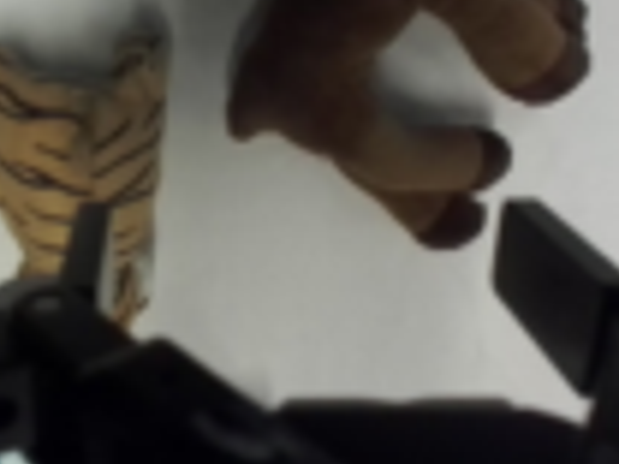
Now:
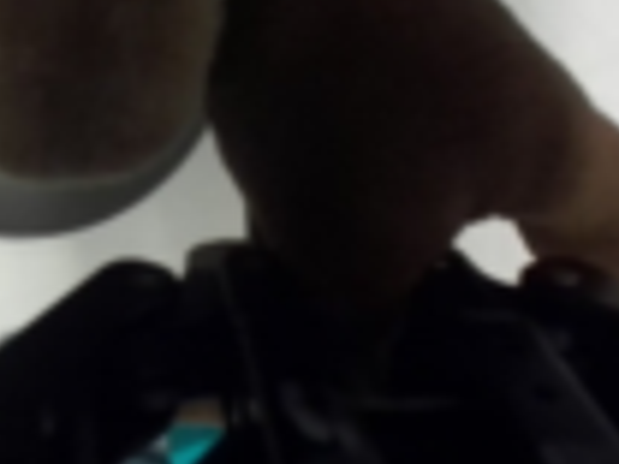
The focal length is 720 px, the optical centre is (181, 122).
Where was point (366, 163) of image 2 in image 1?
moved
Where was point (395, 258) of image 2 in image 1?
moved
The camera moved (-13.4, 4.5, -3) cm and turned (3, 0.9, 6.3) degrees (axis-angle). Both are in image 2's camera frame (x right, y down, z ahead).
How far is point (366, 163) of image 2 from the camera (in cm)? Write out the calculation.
Same point in image 1: it moved, so can't triangulate
Depth ≈ 11.5 cm
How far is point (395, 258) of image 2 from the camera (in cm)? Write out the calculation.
Same point in image 1: it moved, so can't triangulate
Depth ≈ 11.7 cm
